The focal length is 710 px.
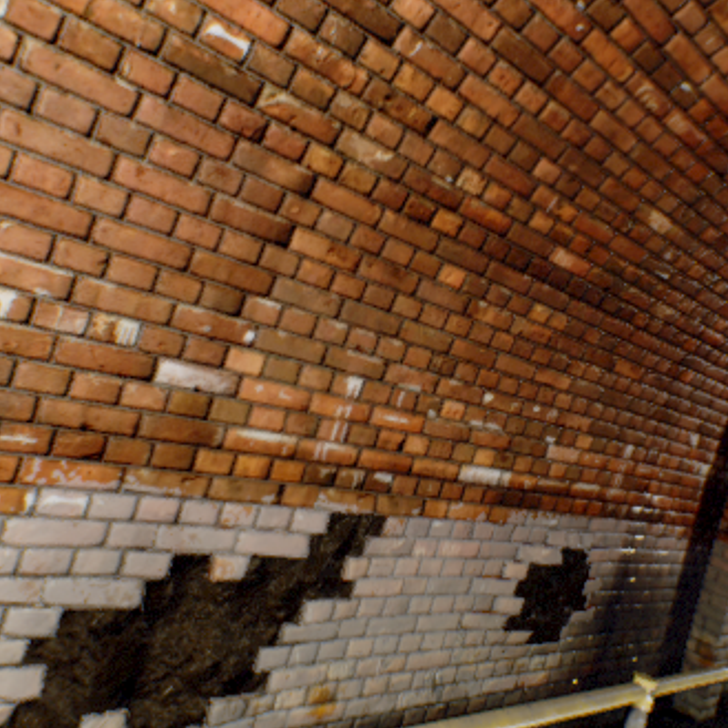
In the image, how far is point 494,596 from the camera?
12.1 ft

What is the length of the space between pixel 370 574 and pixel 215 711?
0.81 m

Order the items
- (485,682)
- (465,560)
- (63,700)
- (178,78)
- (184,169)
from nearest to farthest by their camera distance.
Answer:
(178,78) < (184,169) < (63,700) < (465,560) < (485,682)

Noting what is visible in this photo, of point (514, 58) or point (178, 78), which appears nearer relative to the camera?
point (178, 78)

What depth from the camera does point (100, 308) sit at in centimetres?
219

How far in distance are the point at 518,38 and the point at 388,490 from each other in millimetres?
1847

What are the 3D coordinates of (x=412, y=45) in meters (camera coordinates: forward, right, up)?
(2.29, 0.16, 1.04)

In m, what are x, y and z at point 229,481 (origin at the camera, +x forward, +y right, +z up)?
(2.59, -0.48, -0.42)

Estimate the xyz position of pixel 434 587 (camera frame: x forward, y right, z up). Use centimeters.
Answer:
(337, 35, -106)

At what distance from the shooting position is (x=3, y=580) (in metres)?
2.18

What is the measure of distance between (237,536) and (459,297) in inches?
52.0

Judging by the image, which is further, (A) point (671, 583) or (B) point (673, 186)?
(A) point (671, 583)

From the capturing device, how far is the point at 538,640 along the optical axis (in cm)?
392

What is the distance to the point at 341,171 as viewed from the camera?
246cm

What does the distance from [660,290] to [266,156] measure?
241 centimetres

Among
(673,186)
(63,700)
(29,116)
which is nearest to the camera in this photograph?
(29,116)

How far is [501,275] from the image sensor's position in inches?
122

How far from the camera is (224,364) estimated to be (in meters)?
2.48

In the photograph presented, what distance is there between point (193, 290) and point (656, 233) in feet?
7.55

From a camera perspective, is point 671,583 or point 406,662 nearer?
point 406,662

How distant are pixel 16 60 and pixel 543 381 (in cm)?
261

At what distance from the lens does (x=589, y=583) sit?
4.14 m

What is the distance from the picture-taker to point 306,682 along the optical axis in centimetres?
296
